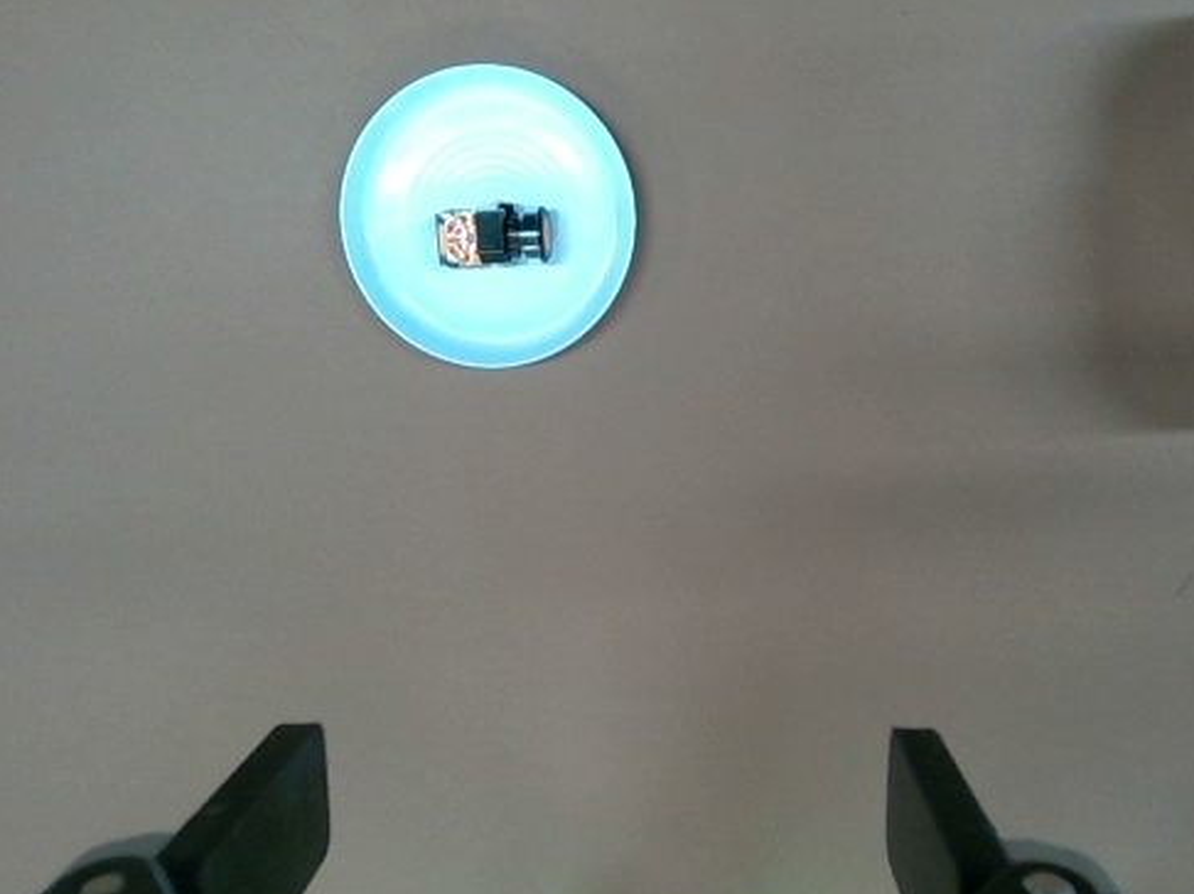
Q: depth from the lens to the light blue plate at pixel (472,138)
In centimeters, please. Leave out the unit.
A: 59.1
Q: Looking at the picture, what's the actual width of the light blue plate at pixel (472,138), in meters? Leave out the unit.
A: 0.184
